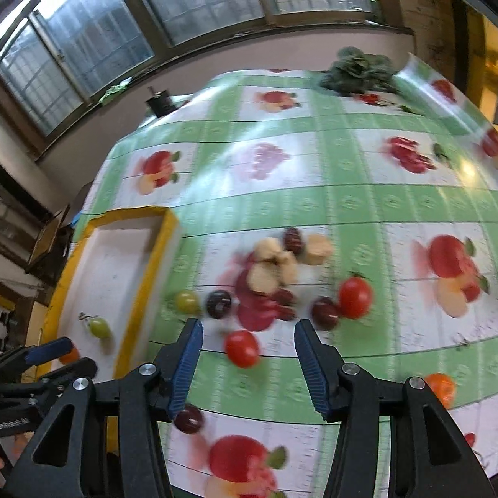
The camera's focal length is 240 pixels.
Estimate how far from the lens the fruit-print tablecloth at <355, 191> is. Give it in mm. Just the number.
249
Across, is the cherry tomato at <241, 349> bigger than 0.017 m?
Yes.
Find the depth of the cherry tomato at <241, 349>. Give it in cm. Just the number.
18.1
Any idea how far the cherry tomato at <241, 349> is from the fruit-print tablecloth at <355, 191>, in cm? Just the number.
21.5
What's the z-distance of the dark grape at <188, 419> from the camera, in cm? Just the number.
16.5
